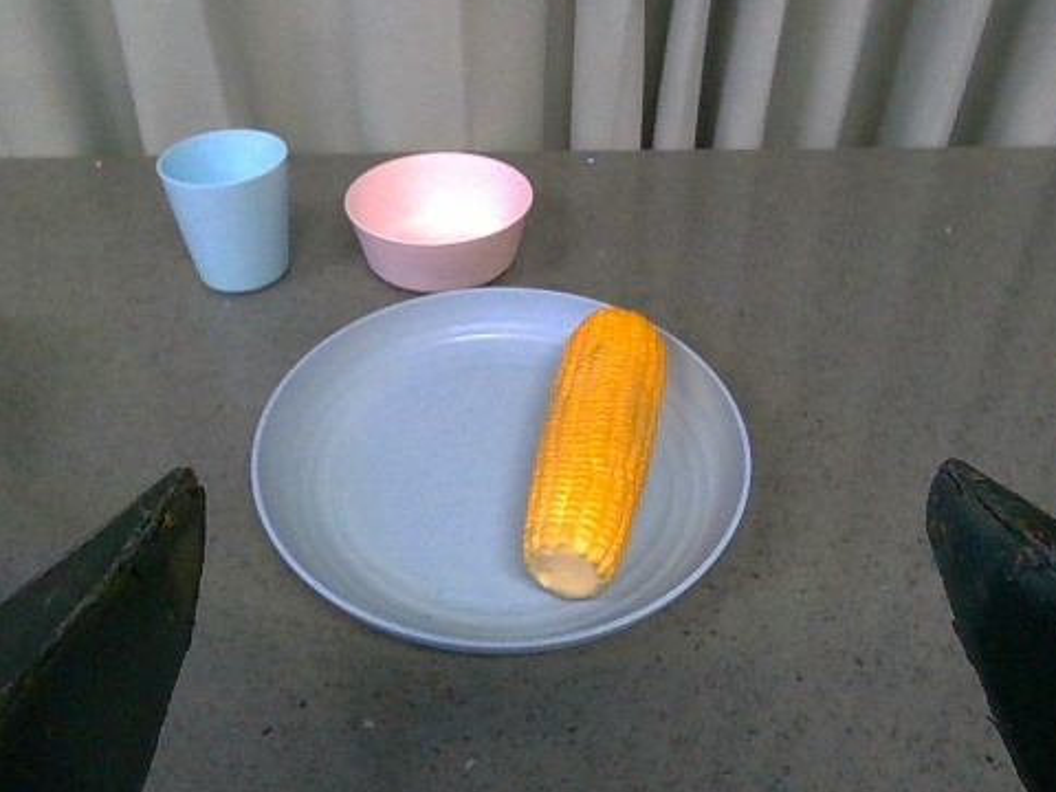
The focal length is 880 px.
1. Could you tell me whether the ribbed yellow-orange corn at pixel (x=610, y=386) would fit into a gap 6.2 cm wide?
yep
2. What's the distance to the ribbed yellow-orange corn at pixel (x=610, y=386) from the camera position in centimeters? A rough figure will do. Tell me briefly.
The camera is 40 cm from the ribbed yellow-orange corn at pixel (x=610, y=386).
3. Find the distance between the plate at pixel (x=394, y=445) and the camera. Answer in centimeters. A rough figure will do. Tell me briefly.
About 43 cm from the camera.
